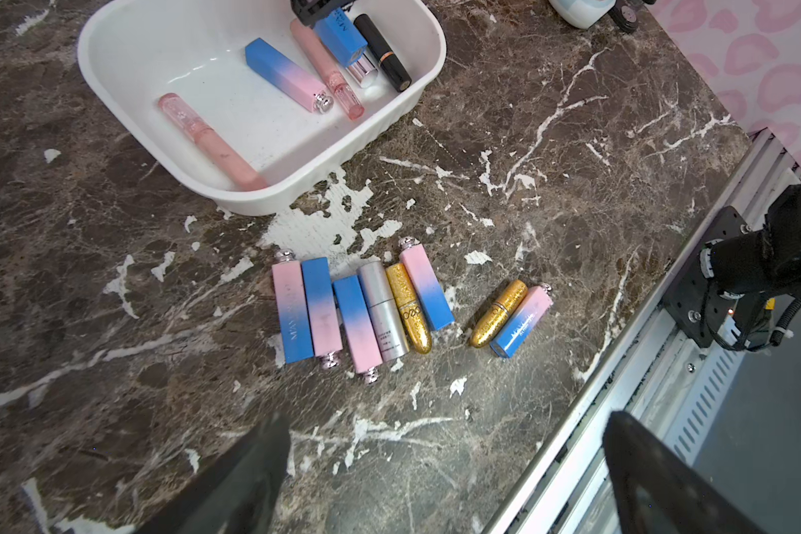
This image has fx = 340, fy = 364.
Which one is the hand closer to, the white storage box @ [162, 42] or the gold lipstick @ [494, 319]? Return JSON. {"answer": "gold lipstick"}
